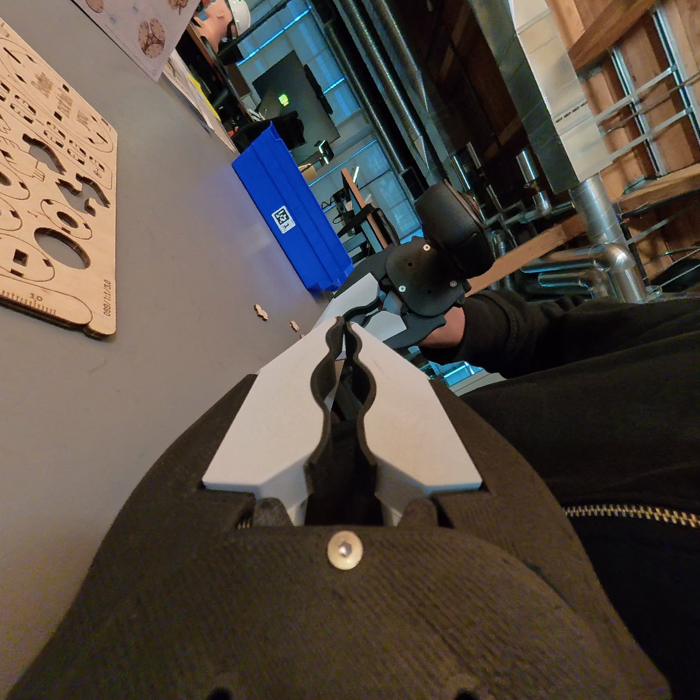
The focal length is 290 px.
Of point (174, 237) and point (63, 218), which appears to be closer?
point (63, 218)

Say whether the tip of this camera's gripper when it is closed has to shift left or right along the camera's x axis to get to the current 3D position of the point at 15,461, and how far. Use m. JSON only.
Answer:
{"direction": "left", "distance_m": 0.082}

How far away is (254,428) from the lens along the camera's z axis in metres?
0.077

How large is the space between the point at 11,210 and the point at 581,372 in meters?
0.362

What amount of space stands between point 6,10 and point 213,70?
2.550m

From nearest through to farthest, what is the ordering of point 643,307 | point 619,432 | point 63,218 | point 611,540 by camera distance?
1. point 63,218
2. point 611,540
3. point 619,432
4. point 643,307

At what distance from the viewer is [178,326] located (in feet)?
0.519

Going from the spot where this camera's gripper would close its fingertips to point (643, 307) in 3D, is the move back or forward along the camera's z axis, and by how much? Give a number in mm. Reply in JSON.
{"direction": "forward", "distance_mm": 161}

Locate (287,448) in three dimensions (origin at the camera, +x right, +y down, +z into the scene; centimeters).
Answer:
(-1.6, 2.4, 7.2)

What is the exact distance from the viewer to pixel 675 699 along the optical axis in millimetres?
106

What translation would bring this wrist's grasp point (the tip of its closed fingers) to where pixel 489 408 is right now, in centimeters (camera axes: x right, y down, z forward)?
(12.4, 6.6, 10.9)

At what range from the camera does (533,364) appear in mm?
403

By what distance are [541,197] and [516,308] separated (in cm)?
308.1

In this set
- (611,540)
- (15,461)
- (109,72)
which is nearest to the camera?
(15,461)

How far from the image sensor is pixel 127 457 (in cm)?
9.7

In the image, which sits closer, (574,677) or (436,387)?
(574,677)

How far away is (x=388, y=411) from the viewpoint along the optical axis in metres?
0.083

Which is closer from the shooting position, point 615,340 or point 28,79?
point 28,79

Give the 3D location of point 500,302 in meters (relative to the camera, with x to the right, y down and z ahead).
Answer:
(0.189, -0.060, 0.370)

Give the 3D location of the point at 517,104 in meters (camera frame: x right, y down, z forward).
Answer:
(1.358, -1.998, 2.386)

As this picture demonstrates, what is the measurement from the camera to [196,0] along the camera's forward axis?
34.6 centimetres

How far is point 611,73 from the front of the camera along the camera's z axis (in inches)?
96.59

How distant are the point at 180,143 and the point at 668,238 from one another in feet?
13.083

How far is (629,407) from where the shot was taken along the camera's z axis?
0.204 m

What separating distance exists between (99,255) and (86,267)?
0.011 metres

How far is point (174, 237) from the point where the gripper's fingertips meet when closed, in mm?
146

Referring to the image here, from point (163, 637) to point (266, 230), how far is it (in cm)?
55.3
